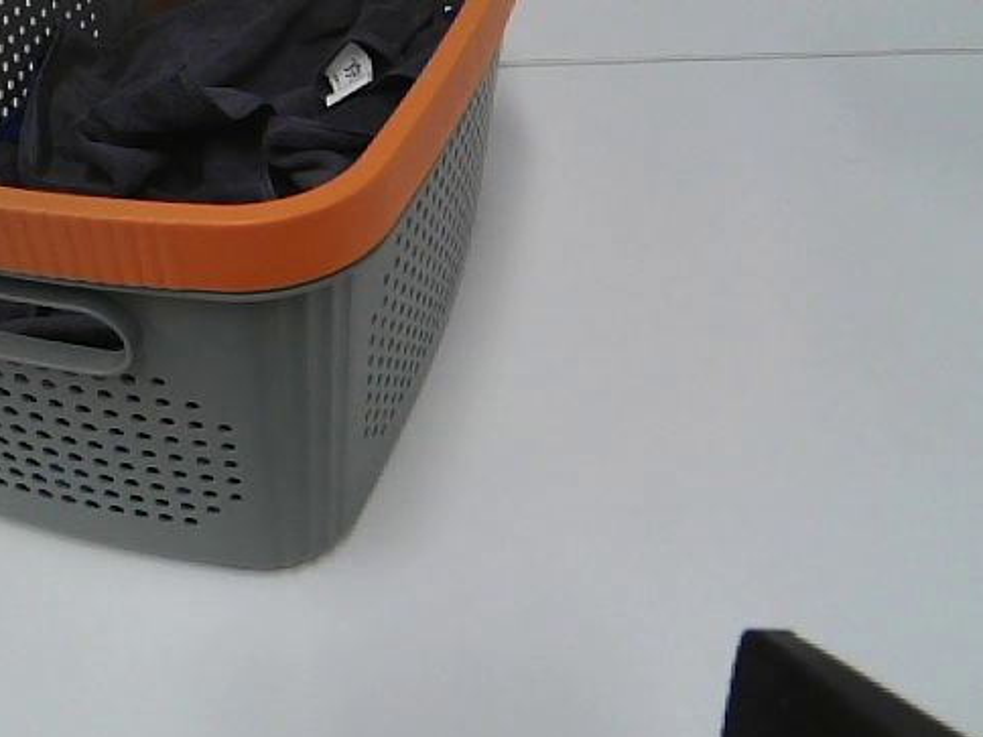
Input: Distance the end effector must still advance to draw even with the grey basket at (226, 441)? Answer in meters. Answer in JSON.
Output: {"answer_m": 0.231}
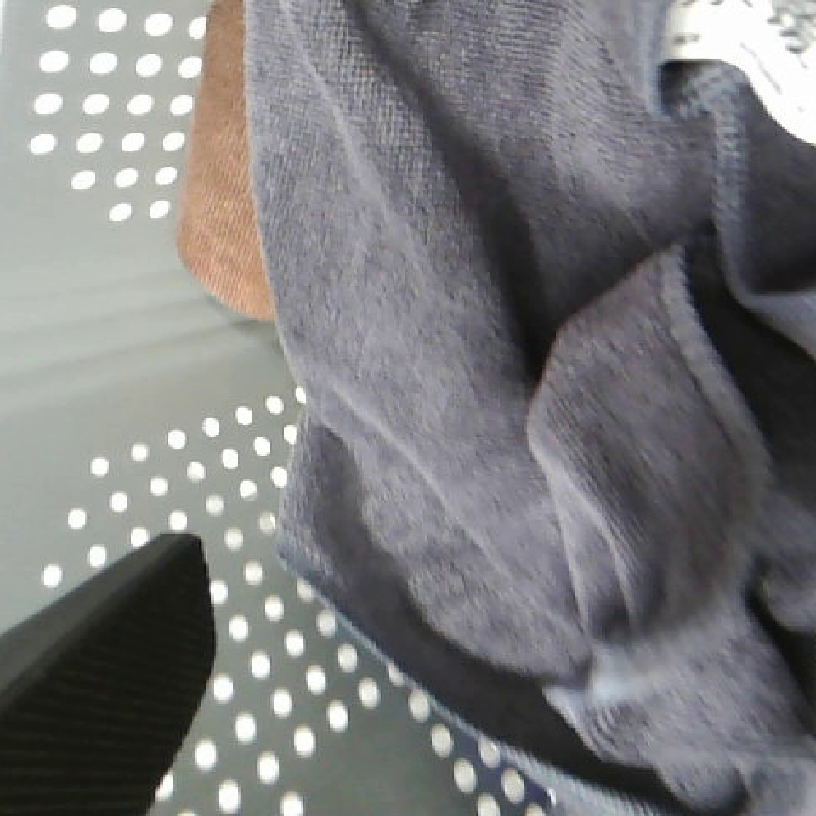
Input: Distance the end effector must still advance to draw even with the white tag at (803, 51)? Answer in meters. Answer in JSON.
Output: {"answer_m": 0.016}
